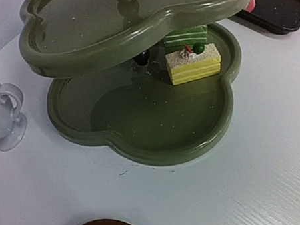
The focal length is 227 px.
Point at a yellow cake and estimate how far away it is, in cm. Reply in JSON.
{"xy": [194, 64], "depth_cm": 26.3}
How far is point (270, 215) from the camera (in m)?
0.204
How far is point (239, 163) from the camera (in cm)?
23.4
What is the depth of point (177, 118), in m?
0.262
